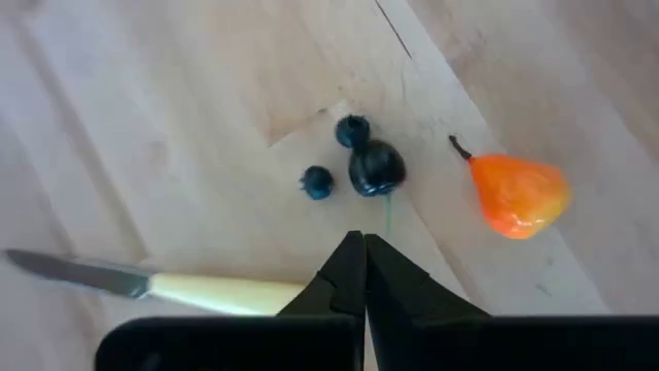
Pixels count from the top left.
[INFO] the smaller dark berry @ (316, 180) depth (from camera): 0.151 m
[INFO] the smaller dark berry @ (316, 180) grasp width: 0.015 m
